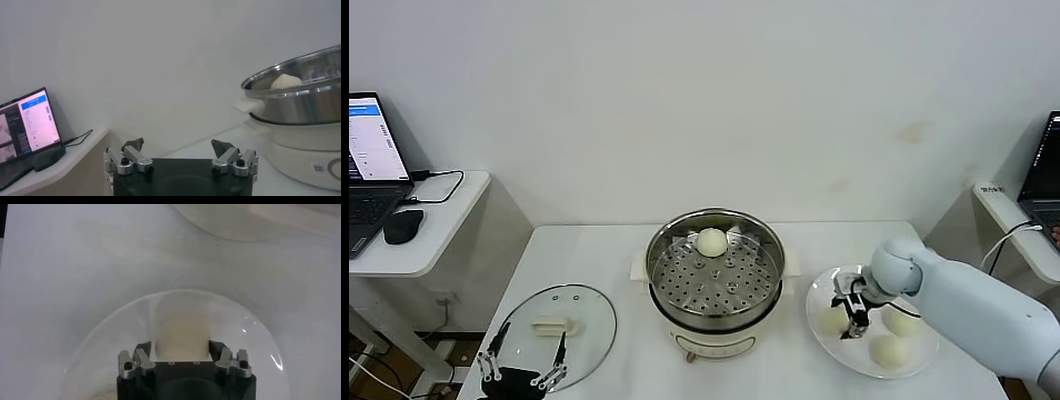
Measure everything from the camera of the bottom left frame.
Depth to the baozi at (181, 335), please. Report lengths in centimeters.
The baozi at (181, 335) has a depth from the camera of 23.3 centimeters.

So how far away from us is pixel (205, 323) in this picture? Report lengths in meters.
Pixel (205, 323) has a depth from the camera of 0.240 meters.

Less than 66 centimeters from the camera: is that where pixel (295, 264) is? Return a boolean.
true

